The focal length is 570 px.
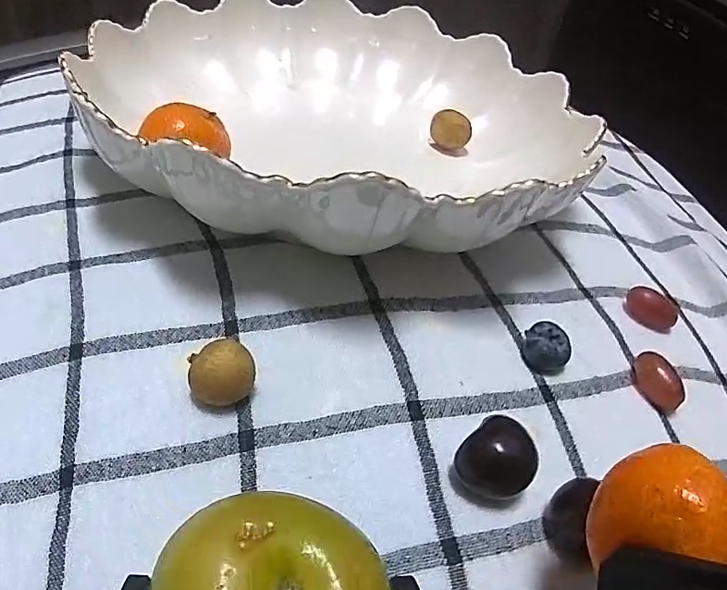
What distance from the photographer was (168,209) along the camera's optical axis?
10.52 inches

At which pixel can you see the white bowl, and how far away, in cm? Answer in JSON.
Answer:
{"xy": [369, 224], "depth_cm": 20.5}

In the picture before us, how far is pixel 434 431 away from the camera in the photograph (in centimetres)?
19.8

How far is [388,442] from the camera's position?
190 mm

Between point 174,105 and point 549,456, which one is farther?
point 174,105

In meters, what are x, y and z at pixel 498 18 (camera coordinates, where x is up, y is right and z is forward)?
(0.458, 0.228, 0.833)

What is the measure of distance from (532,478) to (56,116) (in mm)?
349

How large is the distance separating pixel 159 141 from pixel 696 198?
70.6 cm

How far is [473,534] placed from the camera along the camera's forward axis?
6.65 inches

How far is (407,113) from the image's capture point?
379mm

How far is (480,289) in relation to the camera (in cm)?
26.4

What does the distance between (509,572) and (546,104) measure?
280 millimetres

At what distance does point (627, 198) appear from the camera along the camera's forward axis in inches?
14.03

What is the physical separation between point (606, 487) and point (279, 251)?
0.175 meters

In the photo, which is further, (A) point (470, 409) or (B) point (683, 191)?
(B) point (683, 191)

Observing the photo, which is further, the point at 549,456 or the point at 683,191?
the point at 683,191

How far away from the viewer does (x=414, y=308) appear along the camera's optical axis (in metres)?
0.245

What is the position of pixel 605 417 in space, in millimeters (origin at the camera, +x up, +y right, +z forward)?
(-45, 103, 220)
